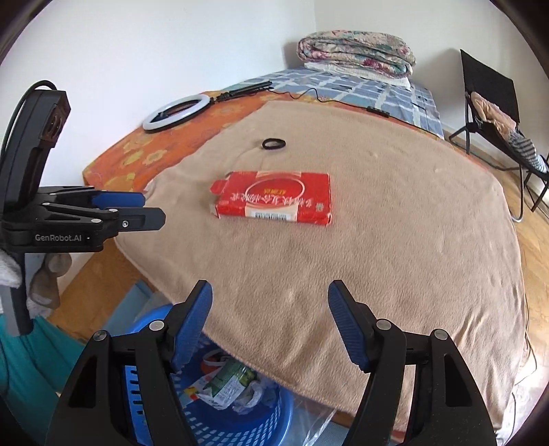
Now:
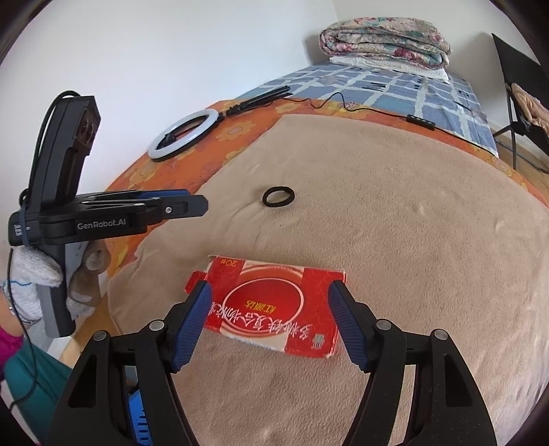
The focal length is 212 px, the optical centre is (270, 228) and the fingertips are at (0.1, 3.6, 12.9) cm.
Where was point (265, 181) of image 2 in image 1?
[261, 137]
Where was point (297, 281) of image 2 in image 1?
[298, 178]
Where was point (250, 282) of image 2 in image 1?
[264, 180]
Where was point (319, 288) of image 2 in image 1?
[314, 180]
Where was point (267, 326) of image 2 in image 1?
[281, 201]
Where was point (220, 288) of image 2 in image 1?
[241, 186]
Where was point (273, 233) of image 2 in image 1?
[273, 162]
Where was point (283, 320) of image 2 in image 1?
[293, 196]
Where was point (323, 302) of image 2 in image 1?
[317, 187]
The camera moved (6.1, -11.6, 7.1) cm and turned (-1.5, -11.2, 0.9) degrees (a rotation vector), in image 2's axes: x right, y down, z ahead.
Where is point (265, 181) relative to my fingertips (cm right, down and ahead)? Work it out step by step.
Same point in image 1: (261, 137)
Lens distortion: too large to triangulate
Estimated depth ≈ 29.7 cm
Right of the camera = (x − centre x) × depth / focal length = (265 − 270) × 29.7 / 212 = -0.7 cm
Down from the camera = (y − centre y) × depth / focal length = (181 − 228) × 29.7 / 212 = -6.6 cm
From the fingertips = (right, down, depth) − fingertips = (-0.7, -6.6, 29.7) − (0.1, 3.6, 12.9) = (-0.8, -10.2, 16.8) cm
Is that point where the fingertips would close? no
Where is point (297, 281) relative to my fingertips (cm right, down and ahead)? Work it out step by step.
Same point in image 1: (298, 178)
Lens distortion: small
Without the rotation = (298, 178) rotated by (1.5, 11.2, -0.9) degrees = (341, 169)
Disparity in y = 169 − 281 = -112 px
Pixels from centre = 169 − 228 = -59 px
Depth = (focal length × move down − pixels from centre × move ahead) / disparity = (212 × (-11.6) − (-59) × 7.1) / (-112) = (-2459.2 − (-418.9)) / (-112) = -2040.3 / (-112) = 18.2 cm
Right of the camera ≈ 2.4 cm
Down from the camera ≈ 4.8 cm
From the fingertips = (right, down, depth) − fingertips = (2.4, 4.8, 18.2) − (0.1, 3.6, 12.9) = (2.3, 1.2, 5.3) cm
Is that point where the fingertips would close? no
